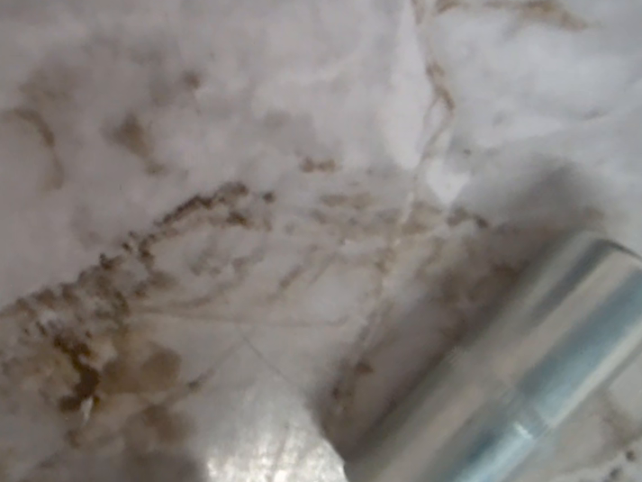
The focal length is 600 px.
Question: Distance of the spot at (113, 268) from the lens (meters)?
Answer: Somewhere near 0.082 meters.

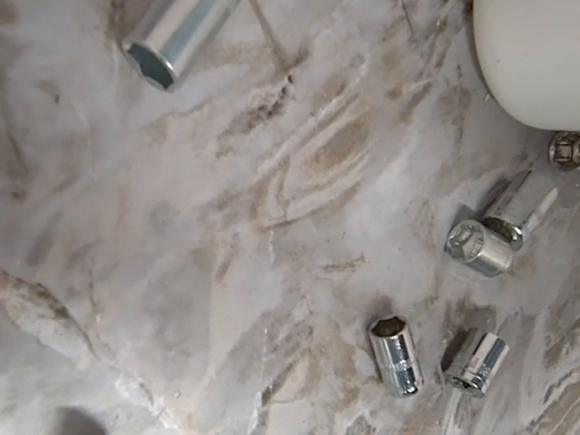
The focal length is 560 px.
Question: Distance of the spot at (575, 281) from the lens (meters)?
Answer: Somewhere near 0.281 meters.

